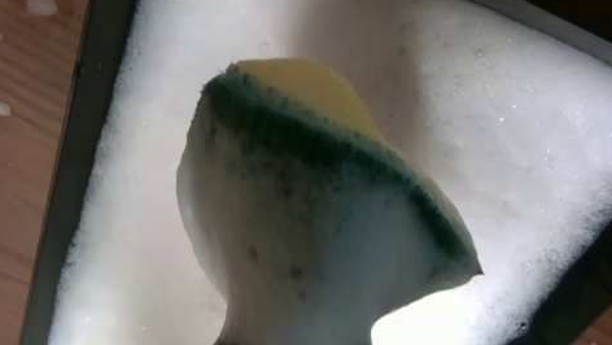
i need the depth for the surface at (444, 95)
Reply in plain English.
The depth of the surface at (444, 95) is 151 millimeters.
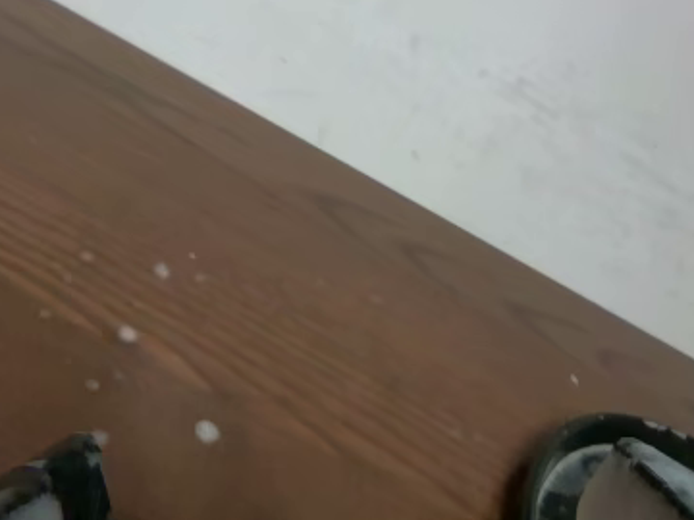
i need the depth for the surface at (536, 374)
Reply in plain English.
The depth of the surface at (536, 374) is 479 millimeters.
